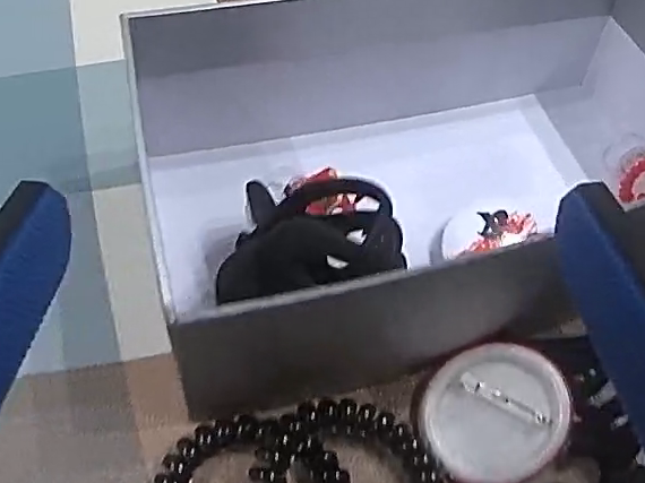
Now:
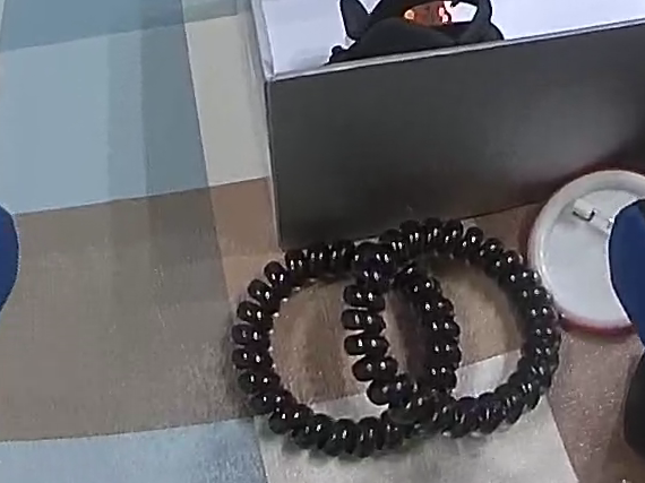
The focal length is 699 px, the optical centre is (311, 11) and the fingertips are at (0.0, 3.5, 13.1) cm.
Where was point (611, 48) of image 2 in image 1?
[488, 261]
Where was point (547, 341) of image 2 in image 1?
out of view
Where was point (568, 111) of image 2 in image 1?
[458, 299]
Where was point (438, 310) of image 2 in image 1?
[335, 480]
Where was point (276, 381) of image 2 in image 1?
out of view
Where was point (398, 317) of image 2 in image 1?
out of view
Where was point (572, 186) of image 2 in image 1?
[459, 359]
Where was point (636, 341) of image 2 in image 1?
out of view
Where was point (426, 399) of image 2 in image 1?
out of view
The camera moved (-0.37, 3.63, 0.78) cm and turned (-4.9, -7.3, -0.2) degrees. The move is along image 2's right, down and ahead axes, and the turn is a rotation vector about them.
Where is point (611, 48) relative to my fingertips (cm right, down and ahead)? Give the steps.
Same point in image 1: (488, 261)
Lens distortion: too large to triangulate
Depth by eye ≈ 13.3 cm
Right of the camera ≈ 6.1 cm
Down from the camera ≈ 0.7 cm
Offset = (right, down, depth) - fingertips = (6.1, 0.7, 13.3) - (0.0, 3.5, 13.1) = (6.1, -2.8, 0.2) cm
Is that point where the fingertips would close? no
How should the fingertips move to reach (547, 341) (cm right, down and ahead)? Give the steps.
Same point in image 1: out of view, so can't triangulate
Depth by eye ≈ 13.6 cm
Right of the camera ≈ 5.2 cm
Down from the camera ≈ 7.3 cm
Offset = (right, down, depth) - fingertips = (5.2, 7.3, 13.6) - (0.0, 3.5, 13.1) = (5.2, 3.8, 0.5) cm
Is that point where the fingertips would close? no
